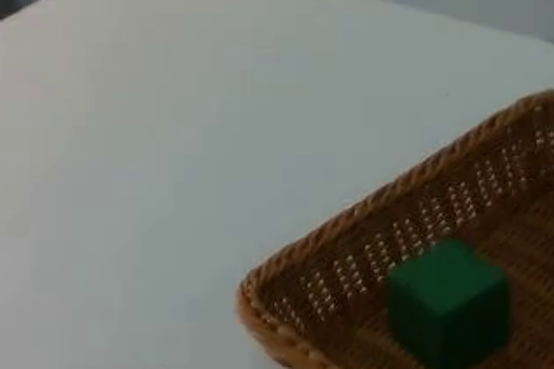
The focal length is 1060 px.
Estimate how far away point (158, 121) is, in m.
0.851
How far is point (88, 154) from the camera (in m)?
0.824
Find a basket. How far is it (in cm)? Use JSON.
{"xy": [488, 191], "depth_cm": 68.3}
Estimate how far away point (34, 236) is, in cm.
75.0
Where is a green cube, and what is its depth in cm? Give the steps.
Location: (448, 296)
Edge pixels: (418, 257), (483, 359)
Apparent size = sqrt((483 - 418)^2 + (359 - 257)^2) = 121 px
Actual size ≈ 6.7 cm
Distance = focal length * actual size / apparent size = 1060 * 6.7 / 121 = 58.7 cm
